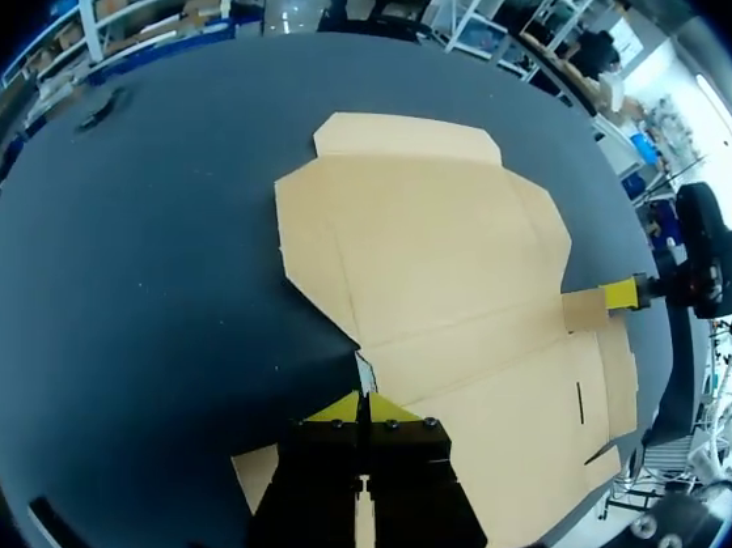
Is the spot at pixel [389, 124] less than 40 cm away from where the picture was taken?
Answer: yes
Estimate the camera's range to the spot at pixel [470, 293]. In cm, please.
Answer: 18.3 cm.
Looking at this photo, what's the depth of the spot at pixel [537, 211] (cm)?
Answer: 23.4 cm or so.
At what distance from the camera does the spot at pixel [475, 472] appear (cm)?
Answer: Around 14.1 cm.
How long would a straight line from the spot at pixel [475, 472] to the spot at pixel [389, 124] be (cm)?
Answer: About 27.6 cm.
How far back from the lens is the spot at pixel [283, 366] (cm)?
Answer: It's 14.0 cm away.
